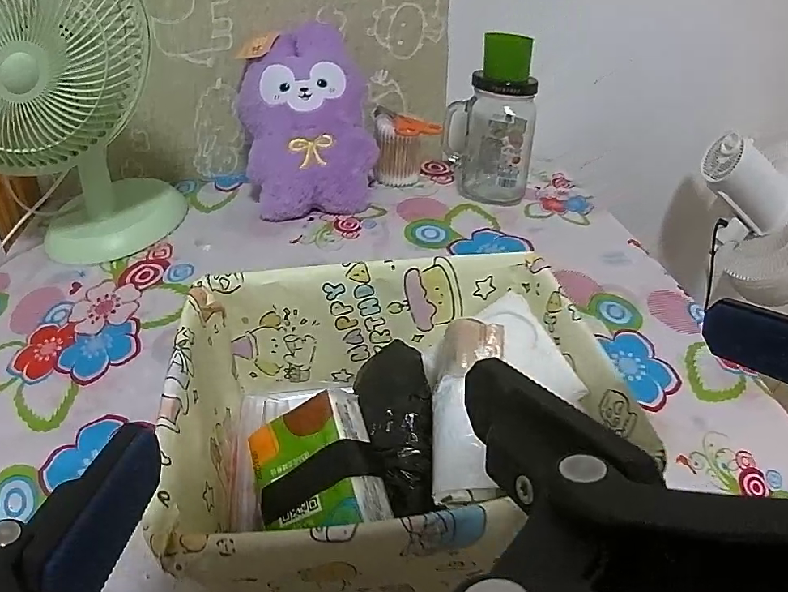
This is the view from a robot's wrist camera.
Order the yellow cartoon-print fabric basket and the purple plush toy by distance to the camera: which is closest?
=> The yellow cartoon-print fabric basket.
depth check: the cotton-swab pot vs the green-and-orange tissue pack, which is farther
=> The cotton-swab pot.
In the real world, how wide is the purple plush toy?
=> ~5.1 in.
Please compare the green desk fan and the green cap and say which is nearer to the camera.
=> The green desk fan.
